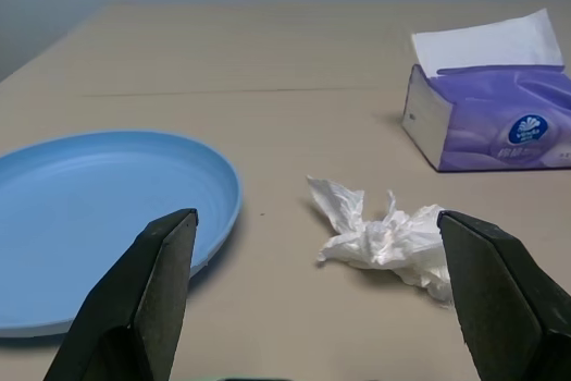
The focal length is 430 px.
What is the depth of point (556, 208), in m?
0.282
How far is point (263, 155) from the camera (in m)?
0.349
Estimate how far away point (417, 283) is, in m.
0.220
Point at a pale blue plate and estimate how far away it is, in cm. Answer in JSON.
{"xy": [29, 226], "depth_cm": 25.8}
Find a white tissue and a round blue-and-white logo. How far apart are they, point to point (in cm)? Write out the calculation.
White tissue: pixel (401, 243), depth ≈ 21.2 cm
Round blue-and-white logo: pixel (530, 128), depth ≈ 30.2 cm
Difference across the image ≈ 13.6 cm
Depth difference = 30.2 - 21.2 = 9.0 cm
Total distance = √(difference across the image² + depth difference²) = √(13.6² + 9.0²) = 16.3 cm
